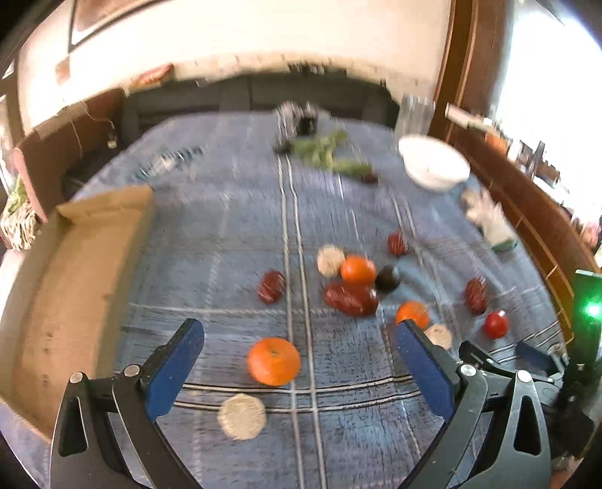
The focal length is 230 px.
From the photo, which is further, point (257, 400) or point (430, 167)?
point (430, 167)

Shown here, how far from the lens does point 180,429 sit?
0.365ft

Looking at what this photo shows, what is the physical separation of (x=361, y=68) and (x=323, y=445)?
1.64m

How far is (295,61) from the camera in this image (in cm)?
106.5

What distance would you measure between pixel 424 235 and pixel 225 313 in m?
0.25

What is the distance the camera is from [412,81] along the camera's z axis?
107.8 centimetres

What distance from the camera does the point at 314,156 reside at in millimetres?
373

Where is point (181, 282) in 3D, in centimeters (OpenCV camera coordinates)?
(-11.2, 2.8, 19.8)

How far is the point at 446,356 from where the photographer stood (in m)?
0.07

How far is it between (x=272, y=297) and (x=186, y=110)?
1400 millimetres

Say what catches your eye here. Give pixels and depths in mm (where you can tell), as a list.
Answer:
- red tomato (495,324)
- orange (273,361): 136 mm
- cardboard box (75,285)
- dark plum (386,278): 207 mm

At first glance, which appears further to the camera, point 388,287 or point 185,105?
point 185,105

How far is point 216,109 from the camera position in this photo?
3.516ft

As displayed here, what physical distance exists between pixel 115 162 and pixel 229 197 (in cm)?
34.7

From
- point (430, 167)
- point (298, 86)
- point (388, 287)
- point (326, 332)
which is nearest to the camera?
point (326, 332)

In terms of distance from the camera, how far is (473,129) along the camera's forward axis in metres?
0.65

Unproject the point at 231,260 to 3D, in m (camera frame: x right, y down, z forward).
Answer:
(-0.067, 0.007, 0.223)

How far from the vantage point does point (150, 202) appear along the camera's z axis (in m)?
0.23
